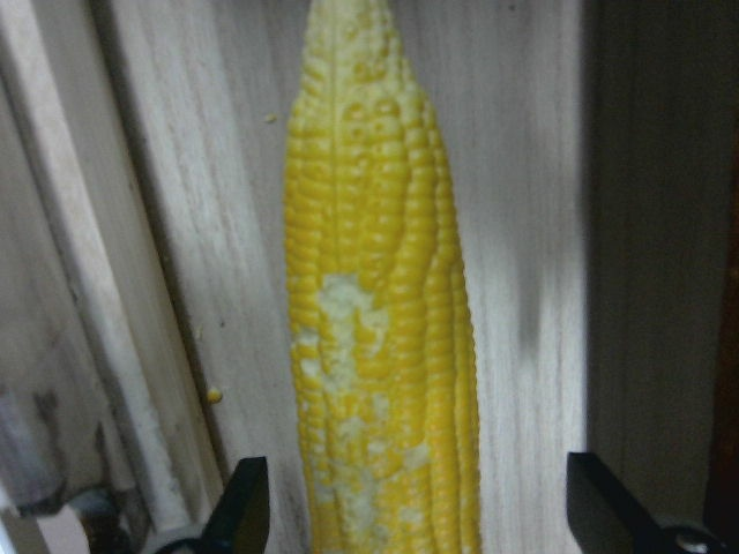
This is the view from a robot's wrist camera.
Tell me the distance between the surface at (580,493) and the surface at (181,471). Roughly is fine. Going straight from the surface at (580,493) to the surface at (181,471) covers 0.10 m.
Which one is more distant from the lens: the surface at (112,132) or the surface at (637,278)? Comparing the surface at (637,278) and the surface at (112,132), the more distant object is the surface at (637,278).
Which is closer to where the photo was taken from, the surface at (607,496) or the surface at (640,271)? Between the surface at (640,271) and the surface at (607,496), the nearer to the camera turns out to be the surface at (607,496).
What's the distance from my viewpoint to the surface at (181,471)? Roughly is fine. The surface at (181,471) is at a depth of 0.14 m.
The surface at (66,301) — depth? Roughly is fine. The camera is separated from the surface at (66,301) by 0.11 m.
How far does the surface at (580,493) lie from the point of view of this shot? Roughly is fine. From the viewpoint of this photo, the surface at (580,493) is 0.13 m away.
how far is it the surface at (607,496) to the surface at (66,301)
Roughly is fine. As the crow flies, the surface at (607,496) to the surface at (66,301) is 0.12 m.
